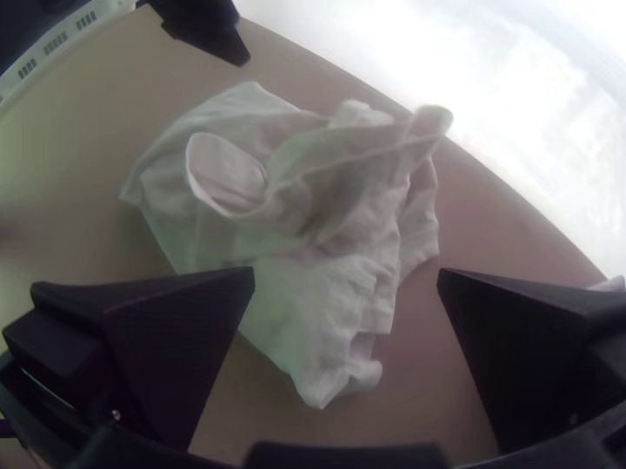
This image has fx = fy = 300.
- the spot at pixel (334, 16) range from camera: 18.0 inches.
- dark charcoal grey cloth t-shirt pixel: No dark charcoal grey cloth t-shirt visible.
- the t-shirt located at (305, 296) depth estimate: 7.4 inches.
- Distance (the spot at pixel (483, 96), the spot at pixel (127, 113)): 21.7 inches.
